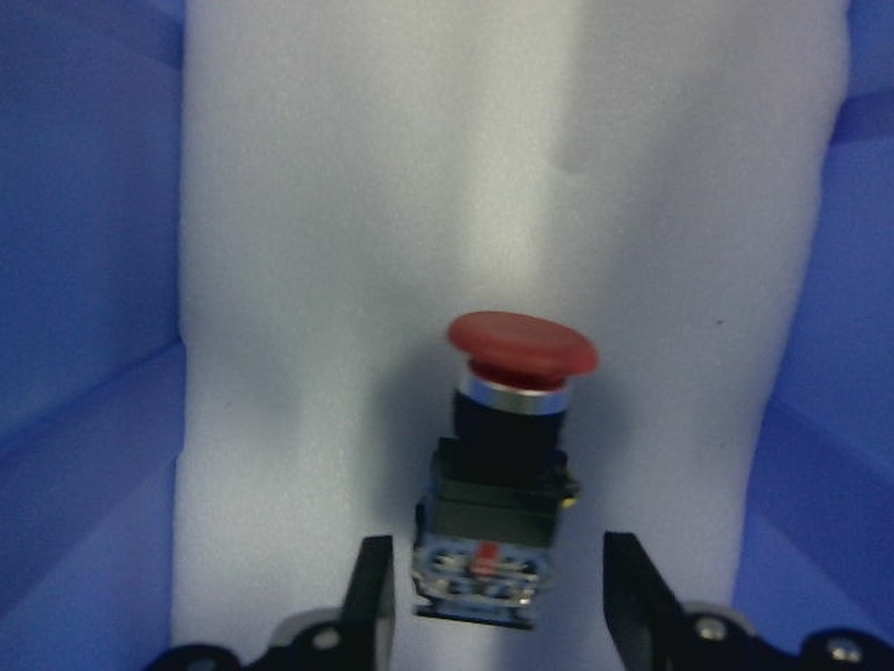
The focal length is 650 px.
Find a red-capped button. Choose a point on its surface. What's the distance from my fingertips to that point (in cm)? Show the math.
Where the fingertips would meet: at (497, 569), depth ≈ 16.0 cm
Red-capped button: at (517, 350), depth ≈ 16.0 cm
Ahead = object depth − fingertip depth = 16.0 − 16.0 = 0.0 cm
Right of the fingertips ≈ 0.5 cm
Down from the fingertips ≈ -5.4 cm
Straight-line distance = √(ahead² + right² + down²) = √(0.0² + 0.5² + (-5.4)²) = 5.4 cm
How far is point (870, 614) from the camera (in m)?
0.146
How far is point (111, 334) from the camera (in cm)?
14.7
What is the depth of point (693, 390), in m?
0.190
